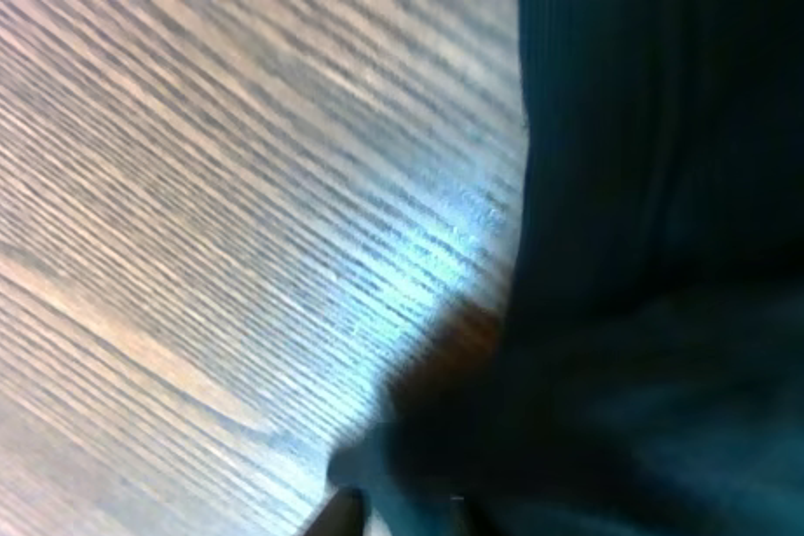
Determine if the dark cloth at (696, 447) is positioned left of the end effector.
No.

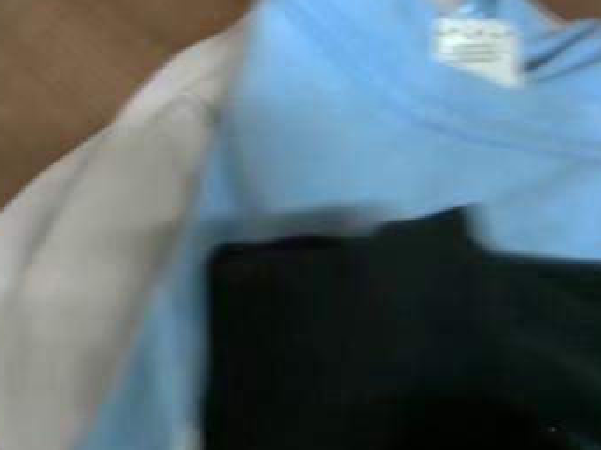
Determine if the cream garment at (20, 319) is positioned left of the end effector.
Yes.

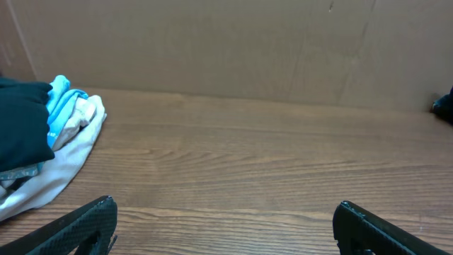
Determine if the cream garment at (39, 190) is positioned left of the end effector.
Yes.

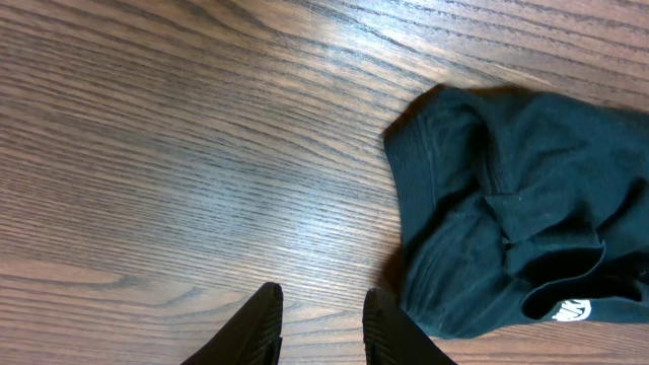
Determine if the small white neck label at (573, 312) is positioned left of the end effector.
No.

